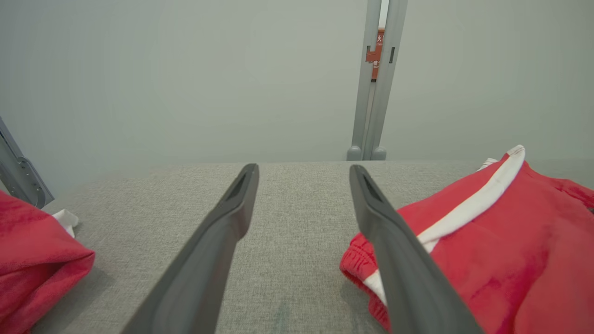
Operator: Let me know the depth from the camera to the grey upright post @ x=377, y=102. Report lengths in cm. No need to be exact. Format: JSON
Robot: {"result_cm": 59}
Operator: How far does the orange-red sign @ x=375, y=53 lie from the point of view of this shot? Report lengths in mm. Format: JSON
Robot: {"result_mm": 532}
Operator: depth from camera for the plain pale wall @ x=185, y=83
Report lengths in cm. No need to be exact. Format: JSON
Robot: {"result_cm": 56}
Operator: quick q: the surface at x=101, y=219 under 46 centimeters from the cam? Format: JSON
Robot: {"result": true}
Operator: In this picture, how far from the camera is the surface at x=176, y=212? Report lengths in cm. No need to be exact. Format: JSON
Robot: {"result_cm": 24}
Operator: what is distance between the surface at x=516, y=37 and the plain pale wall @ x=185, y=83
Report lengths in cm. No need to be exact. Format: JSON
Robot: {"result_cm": 79}
